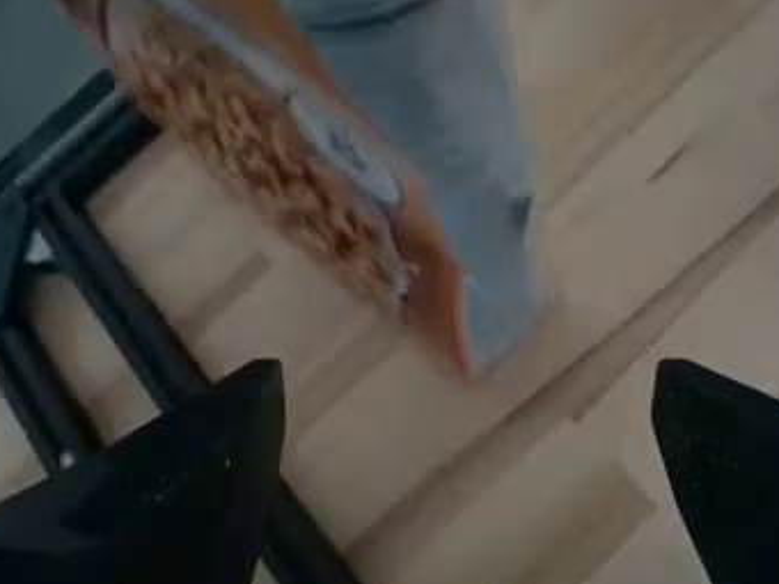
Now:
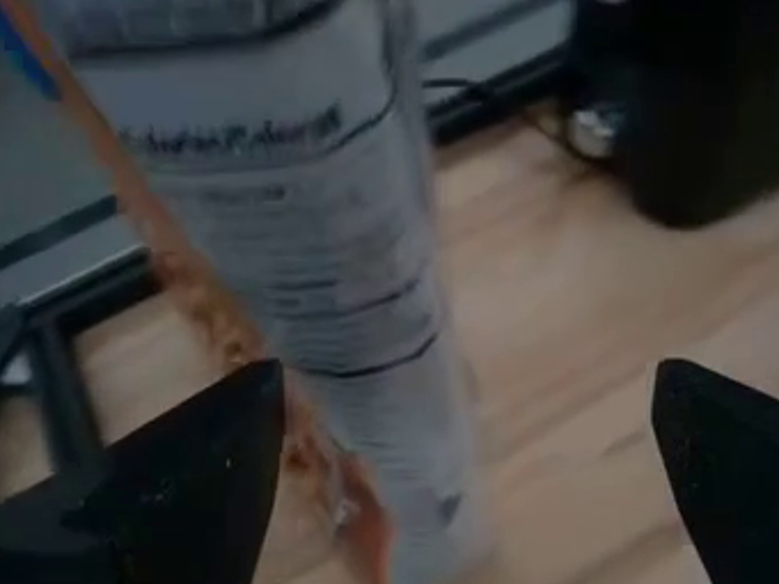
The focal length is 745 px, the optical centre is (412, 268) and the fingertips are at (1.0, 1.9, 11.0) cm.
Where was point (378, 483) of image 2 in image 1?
[438, 236]
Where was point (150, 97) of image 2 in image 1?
out of view
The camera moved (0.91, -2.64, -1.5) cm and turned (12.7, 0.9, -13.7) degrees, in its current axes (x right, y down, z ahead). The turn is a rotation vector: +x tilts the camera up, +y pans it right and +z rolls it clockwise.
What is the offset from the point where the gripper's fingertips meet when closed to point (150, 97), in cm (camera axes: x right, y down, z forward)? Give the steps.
Match in image 1: out of view, so can't triangulate
Estimated depth ≈ 9.6 cm
Right of the camera = (x - centre x) · depth / focal length = (150 - 412) · 9.6 / 745 = -3.4 cm
Down from the camera = (y - centre y) · depth / focal length = (97 - 268) · 9.6 / 745 = -2.2 cm
From the fingertips = (right, down, depth) - fingertips = (-3.4, -2.2, 9.6) - (1.0, 1.9, 11.0) = (-4.4, -4.1, -1.4) cm
Between the fingers? no
